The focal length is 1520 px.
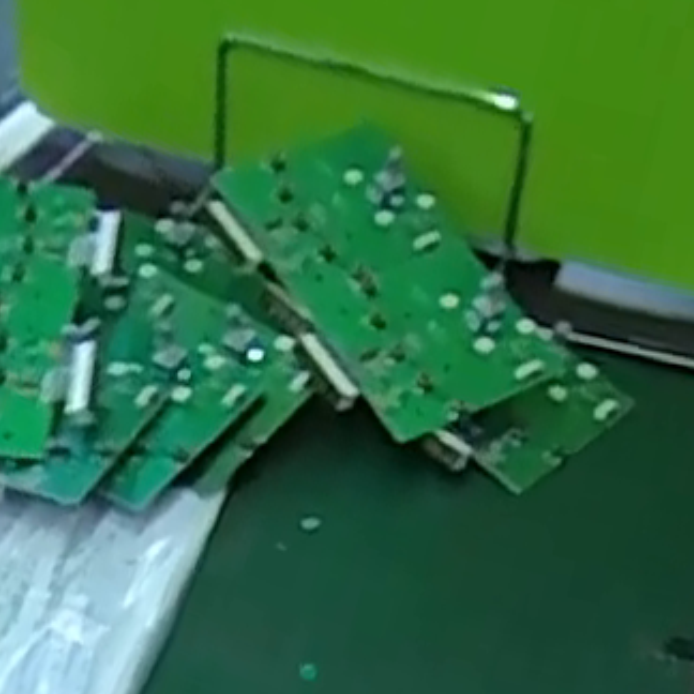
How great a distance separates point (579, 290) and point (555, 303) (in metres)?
0.012

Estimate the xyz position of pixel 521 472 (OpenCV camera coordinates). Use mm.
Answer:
(69, 49, 597)

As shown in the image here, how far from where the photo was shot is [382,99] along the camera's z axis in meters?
0.743

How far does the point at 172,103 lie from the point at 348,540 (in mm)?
365

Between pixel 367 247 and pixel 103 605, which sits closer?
pixel 103 605

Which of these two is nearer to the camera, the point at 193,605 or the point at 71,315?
the point at 193,605

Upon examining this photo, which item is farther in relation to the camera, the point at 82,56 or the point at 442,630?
the point at 82,56

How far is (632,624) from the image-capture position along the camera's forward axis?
526mm

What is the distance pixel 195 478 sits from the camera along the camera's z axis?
56.8 centimetres

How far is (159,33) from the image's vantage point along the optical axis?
792mm

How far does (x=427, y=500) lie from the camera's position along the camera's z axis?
1.894 feet

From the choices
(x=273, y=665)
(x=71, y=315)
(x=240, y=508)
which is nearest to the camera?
(x=273, y=665)

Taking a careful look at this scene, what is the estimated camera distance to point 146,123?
879 millimetres

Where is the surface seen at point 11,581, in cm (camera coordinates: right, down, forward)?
(-11.7, 8.2, 52.2)

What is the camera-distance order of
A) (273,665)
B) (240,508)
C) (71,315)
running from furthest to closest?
(71,315)
(240,508)
(273,665)

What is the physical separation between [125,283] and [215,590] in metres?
0.167

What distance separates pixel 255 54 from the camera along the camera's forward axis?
75.8 cm

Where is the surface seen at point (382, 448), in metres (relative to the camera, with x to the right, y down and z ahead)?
(0.014, 0.040, 0.589)

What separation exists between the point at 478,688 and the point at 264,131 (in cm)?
40.1

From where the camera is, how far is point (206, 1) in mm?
735

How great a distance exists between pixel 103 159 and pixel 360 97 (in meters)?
0.152

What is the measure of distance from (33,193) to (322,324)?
14.4 cm

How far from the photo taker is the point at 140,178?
2.645 ft
